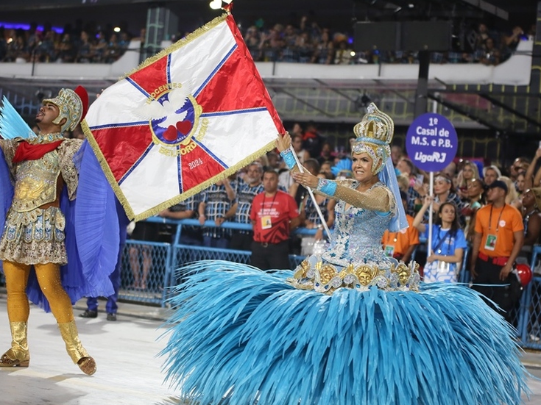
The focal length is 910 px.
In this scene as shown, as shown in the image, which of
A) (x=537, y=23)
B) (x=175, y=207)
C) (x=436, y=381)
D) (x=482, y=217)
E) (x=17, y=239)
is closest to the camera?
(x=436, y=381)

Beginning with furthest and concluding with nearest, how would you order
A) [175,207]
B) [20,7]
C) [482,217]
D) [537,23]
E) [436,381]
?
[20,7] > [537,23] > [175,207] > [482,217] > [436,381]

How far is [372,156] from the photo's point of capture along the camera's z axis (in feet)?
19.0

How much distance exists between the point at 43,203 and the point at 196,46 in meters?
1.56

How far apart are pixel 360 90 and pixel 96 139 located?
1476 cm

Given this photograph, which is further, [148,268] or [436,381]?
[148,268]

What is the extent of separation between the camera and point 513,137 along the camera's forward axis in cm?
1920

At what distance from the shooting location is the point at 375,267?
18.4 feet

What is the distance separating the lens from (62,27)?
98.3 ft

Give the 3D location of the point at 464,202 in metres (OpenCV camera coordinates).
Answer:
(2.38, 0.00, 11.22)

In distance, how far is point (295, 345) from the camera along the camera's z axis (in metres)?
5.31

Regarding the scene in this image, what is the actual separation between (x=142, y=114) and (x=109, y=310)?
4100 millimetres

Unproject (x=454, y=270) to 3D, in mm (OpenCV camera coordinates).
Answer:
(1970, 725, 9758)

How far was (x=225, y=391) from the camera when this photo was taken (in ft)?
17.7

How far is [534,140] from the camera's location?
63.6 ft

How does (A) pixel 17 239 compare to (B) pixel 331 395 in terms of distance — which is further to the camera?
(A) pixel 17 239

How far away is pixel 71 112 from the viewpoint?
21.3ft

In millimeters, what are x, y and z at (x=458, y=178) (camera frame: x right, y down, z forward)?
(2457, -318, 11941)

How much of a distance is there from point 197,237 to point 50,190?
525 cm

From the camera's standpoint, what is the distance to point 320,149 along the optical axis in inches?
718

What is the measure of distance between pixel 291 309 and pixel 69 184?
210 cm

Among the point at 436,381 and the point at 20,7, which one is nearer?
the point at 436,381

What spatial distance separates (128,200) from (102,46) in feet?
62.0
